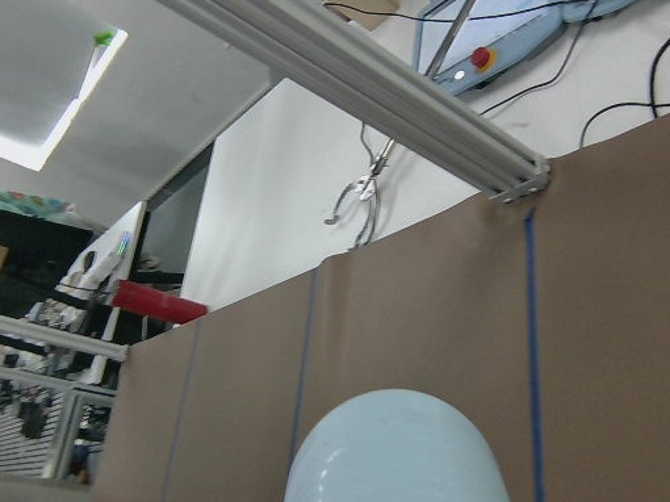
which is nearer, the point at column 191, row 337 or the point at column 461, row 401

the point at column 461, row 401

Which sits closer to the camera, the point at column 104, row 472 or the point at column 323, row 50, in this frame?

the point at column 323, row 50

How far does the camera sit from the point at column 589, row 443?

approximately 0.512 m

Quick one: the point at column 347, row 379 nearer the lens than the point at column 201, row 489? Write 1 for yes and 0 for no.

1

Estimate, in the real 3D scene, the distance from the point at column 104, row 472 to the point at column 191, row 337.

approximately 0.427 m

